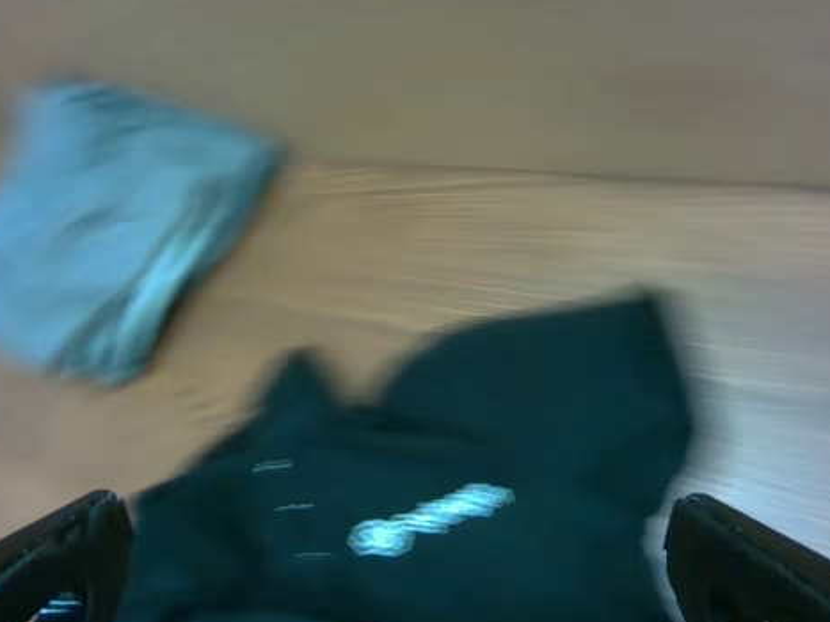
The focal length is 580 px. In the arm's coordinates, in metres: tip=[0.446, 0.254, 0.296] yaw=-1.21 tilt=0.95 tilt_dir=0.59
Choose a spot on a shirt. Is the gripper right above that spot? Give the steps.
Shirt: pixel (526, 422)
Spot straight below the gripper: (551, 592)
Gap right in the picture: about -0.004 m
Gap up in the picture: about 0.107 m
Picture right, in the arm's axes = (cos(yaw), sin(yaw)) = (cos(-1.21), sin(-1.21)) = (0.353, -0.936)
Picture up, in the arm's axes = (-sin(yaw), cos(yaw)) = (0.936, 0.353)
Move = gap right * picture right + gap up * picture up = -0.004 * (0.353, -0.936) + 0.107 * (0.936, 0.353) = (0.099, 0.042) m
Target = tip + move = (0.446, 0.254) + (0.099, 0.042) = (0.545, 0.296) m
Length of the move = sqrt(0.099^2 + 0.042^2) = 0.108 m
Lined up (within 0.02 m)? 0.108 >= 0.02, so no
